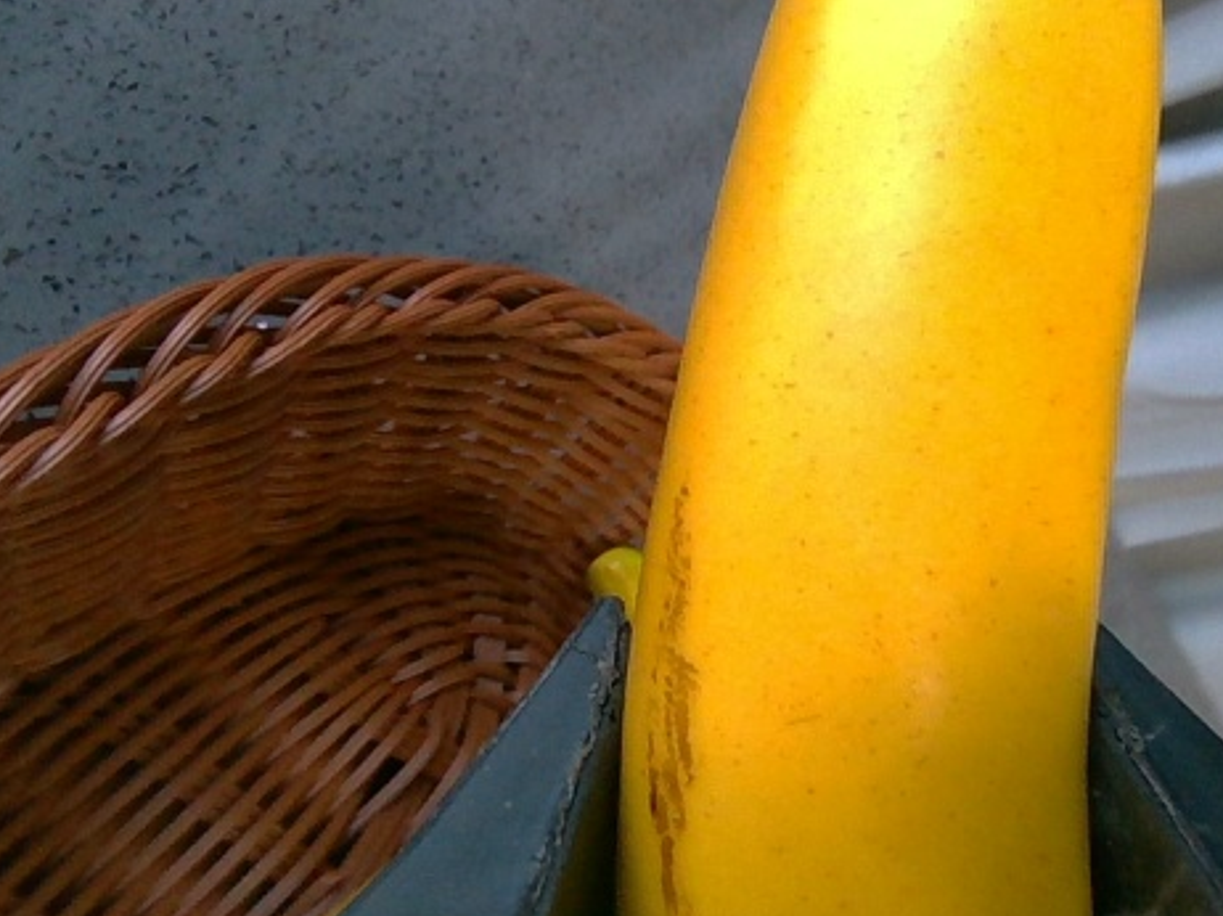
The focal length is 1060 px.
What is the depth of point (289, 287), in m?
0.168
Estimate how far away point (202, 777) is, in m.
0.182
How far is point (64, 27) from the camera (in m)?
0.213
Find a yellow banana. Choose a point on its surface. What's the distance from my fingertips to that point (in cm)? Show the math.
Where the fingertips would meet: at (834, 627), depth: about 10.0 cm
Yellow banana: at (925, 409), depth: about 7.3 cm
Ahead = object depth - fingertip depth = 7.3 - 10.0 = -2.7 cm
Right of the fingertips: about 0.4 cm
Down from the fingertips: about -2.1 cm
Straight-line distance = sqrt(ahead^2 + right^2 + down^2) = sqrt((-2.7)^2 + 0.4^2 + (-2.1)^2) = 3.4 cm
